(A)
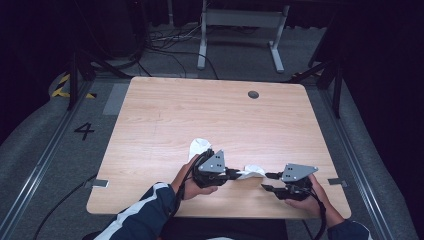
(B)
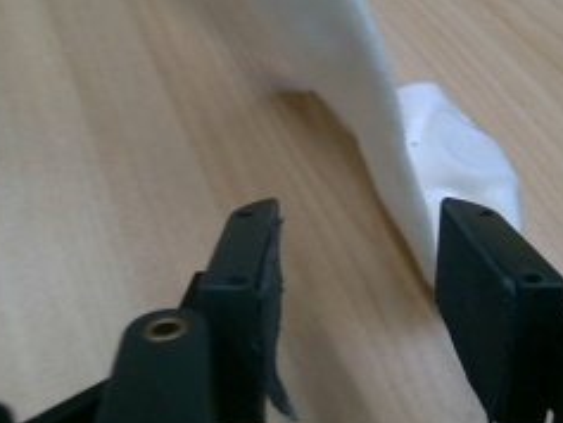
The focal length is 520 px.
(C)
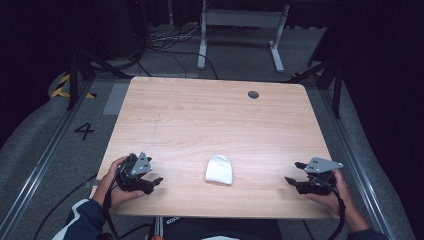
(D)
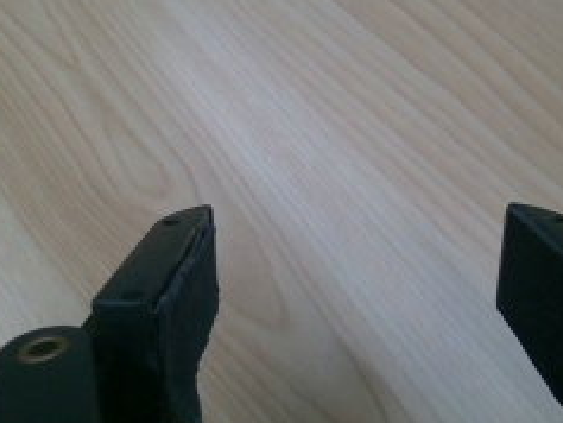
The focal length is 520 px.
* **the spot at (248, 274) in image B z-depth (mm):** 75
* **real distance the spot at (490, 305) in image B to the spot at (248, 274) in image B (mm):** 36
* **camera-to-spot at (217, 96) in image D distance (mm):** 166
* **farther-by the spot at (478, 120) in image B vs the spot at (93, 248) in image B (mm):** 30
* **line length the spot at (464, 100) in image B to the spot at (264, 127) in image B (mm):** 72
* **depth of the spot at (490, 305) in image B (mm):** 75
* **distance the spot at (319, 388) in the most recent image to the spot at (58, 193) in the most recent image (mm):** 87
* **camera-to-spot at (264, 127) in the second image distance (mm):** 168
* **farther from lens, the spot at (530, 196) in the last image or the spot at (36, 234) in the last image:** spot at (530, 196) in the last image
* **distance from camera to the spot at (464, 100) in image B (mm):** 178
